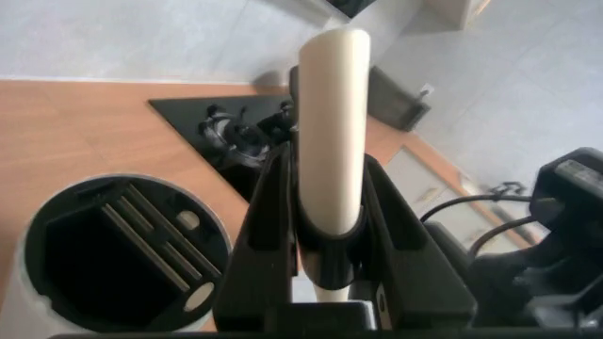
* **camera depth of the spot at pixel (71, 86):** 57cm
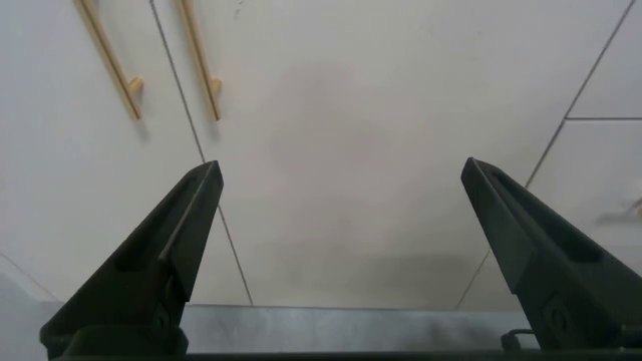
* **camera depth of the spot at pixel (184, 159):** 36cm
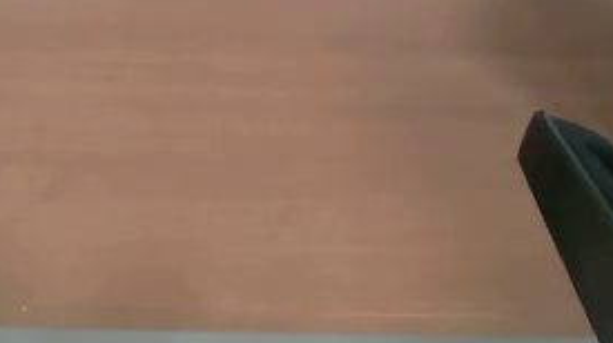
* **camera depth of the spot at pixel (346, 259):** 40cm
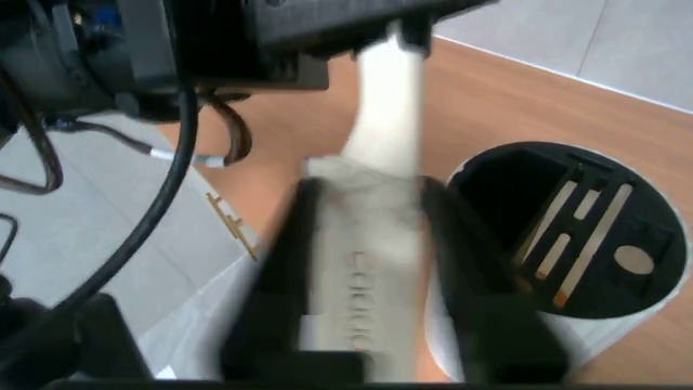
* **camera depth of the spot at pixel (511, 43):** 67cm
